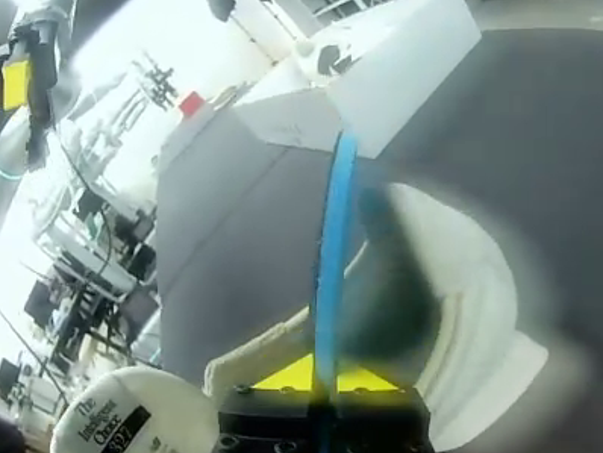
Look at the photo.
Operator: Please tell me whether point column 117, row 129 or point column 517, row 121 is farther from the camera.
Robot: point column 117, row 129
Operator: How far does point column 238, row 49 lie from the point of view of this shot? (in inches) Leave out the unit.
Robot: 159.0
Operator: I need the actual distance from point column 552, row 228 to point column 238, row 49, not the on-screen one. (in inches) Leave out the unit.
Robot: 187.6
